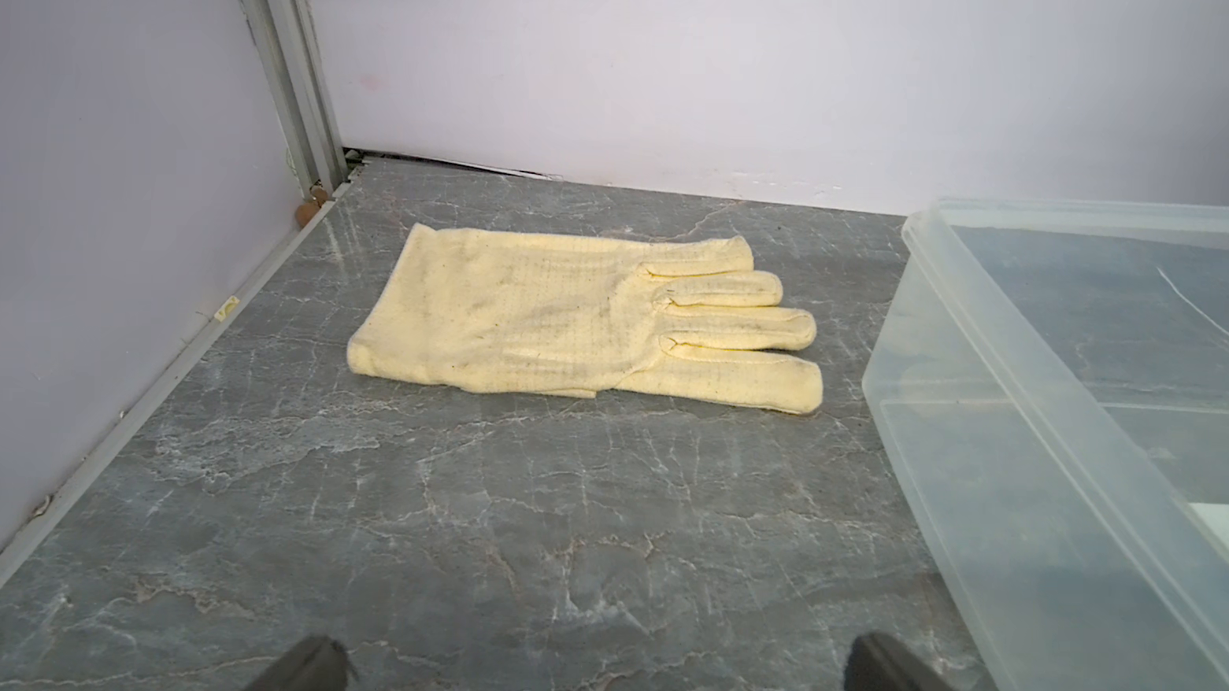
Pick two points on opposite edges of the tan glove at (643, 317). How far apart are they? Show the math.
Actual size ≈ 24.5 cm
Opposite edges: (379, 300), (814, 328)
Size in pixels = sqrt((814 - 379)^2 + (328 - 300)^2) = 436 px
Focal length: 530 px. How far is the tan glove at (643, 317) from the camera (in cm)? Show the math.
Distance from the camera = focal length * actual size / size in pixels = 530 * 24.5 / 436 = 29.8 cm
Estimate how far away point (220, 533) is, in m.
0.213
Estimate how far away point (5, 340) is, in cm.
24.5
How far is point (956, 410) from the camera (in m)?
0.201
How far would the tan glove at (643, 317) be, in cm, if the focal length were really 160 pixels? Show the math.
Distance from the camera = focal length * actual size / size in pixels = 160 * 24.5 / 436 = 9.0 cm
